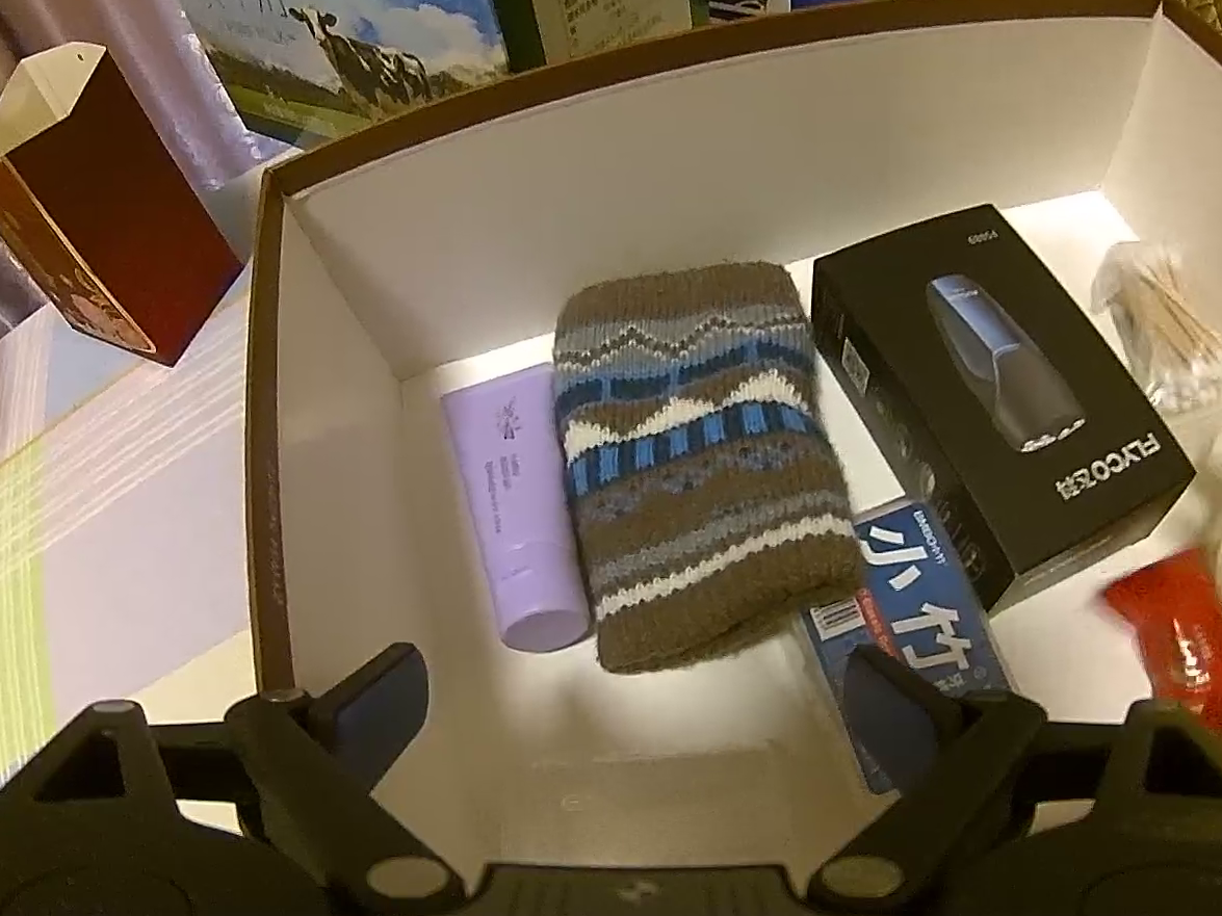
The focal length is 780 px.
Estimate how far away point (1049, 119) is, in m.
0.262
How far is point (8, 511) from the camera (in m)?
0.303
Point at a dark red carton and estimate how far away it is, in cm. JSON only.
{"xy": [97, 213], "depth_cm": 25.7}
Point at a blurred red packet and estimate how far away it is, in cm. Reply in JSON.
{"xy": [1187, 639], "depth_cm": 19.1}
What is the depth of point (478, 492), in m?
0.253
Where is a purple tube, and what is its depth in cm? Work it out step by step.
Location: (513, 503)
Opposite edges: (465, 506), (565, 492)
Apparent span = sqrt((565 - 465)^2 + (506 - 492)^2) = 101 px
Real span ≈ 3.4 cm
Depth = focal length * real span / apparent span = 780 * 3.4 / 101 = 26.3 cm
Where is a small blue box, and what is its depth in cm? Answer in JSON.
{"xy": [929, 619], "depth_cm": 20.2}
